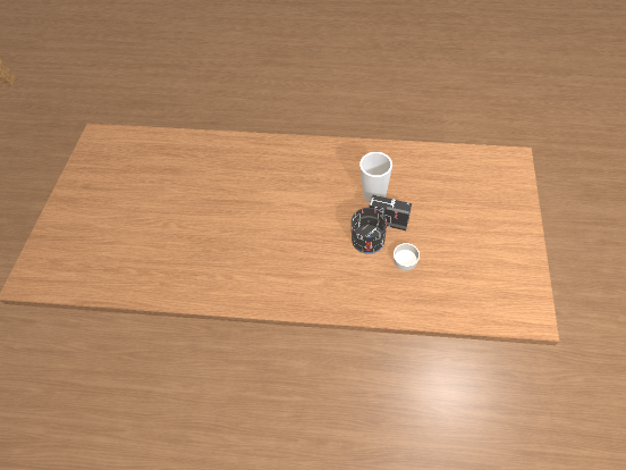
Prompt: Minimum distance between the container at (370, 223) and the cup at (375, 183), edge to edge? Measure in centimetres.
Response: 5.7

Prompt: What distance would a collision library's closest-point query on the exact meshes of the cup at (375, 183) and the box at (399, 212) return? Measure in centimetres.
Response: 1.8

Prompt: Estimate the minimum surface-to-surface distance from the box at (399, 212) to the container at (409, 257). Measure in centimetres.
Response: 5.0

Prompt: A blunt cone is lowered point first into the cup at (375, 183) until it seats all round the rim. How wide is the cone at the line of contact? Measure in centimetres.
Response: 6.5

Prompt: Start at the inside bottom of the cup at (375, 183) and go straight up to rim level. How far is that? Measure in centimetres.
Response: 11.2

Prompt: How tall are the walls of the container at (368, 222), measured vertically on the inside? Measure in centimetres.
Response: 6.9

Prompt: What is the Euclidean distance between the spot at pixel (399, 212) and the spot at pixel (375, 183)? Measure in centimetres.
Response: 8.8

